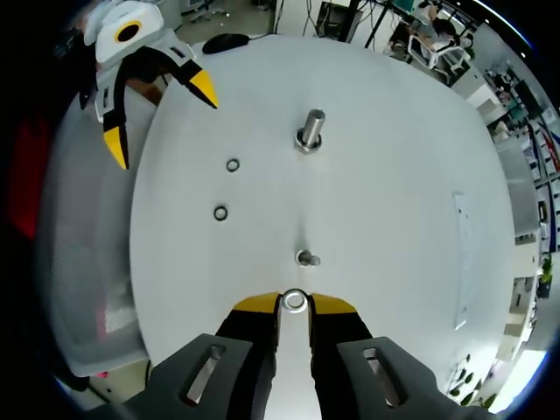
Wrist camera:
the large bolt at (311,130) depth estimate: 198 millimeters.
proximity winner point (322,66) vs the metal washer at (295,302): The metal washer at (295,302).
point (201,122) depth: 236 millimeters.
greater camera distance (point (285,81), point (296,280)): Point (285,81).
point (356,299) distance from viewpoint: 208 millimeters.
the large bolt at (311,130) to point (201,122) straight line: 166 millimeters.
direct distance point (356,299)–the metal washer at (295,302): 135 millimeters.
